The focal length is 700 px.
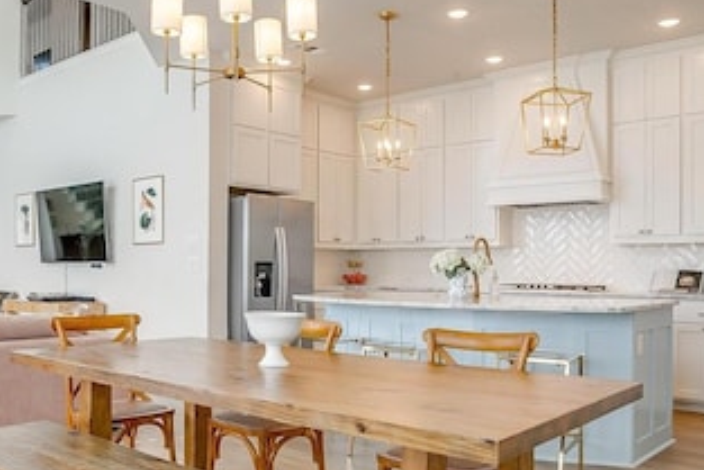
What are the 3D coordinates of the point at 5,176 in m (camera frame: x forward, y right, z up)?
(8.46, -4.36, 0.73)

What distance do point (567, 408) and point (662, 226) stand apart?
478cm

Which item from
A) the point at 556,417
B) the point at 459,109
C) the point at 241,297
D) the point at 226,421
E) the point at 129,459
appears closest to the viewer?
the point at 556,417

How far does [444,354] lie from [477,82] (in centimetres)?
492

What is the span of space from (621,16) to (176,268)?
13.4ft

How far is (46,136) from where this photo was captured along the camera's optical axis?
7.81 meters

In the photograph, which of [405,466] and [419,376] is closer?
[405,466]

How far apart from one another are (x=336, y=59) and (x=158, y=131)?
1754mm

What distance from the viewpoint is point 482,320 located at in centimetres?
448

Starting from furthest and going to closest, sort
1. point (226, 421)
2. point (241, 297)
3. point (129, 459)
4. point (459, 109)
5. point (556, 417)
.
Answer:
1. point (459, 109)
2. point (241, 297)
3. point (226, 421)
4. point (129, 459)
5. point (556, 417)

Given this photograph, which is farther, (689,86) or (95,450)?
(689,86)

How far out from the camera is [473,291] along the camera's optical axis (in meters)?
4.91

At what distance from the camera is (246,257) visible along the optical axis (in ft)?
19.7

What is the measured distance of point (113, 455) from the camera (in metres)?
2.31

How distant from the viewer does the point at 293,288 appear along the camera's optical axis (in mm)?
6409

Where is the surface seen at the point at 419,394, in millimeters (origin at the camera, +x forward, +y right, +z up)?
(2019, 187, -461)

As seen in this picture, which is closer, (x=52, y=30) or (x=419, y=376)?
(x=419, y=376)

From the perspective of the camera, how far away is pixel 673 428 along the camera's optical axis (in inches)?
203

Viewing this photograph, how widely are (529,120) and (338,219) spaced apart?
7.33ft

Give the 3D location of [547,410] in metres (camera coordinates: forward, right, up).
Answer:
(1.81, 0.49, -0.45)

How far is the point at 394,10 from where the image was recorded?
206 inches

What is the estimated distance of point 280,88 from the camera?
6.60 metres

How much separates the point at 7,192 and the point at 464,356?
6.36 m
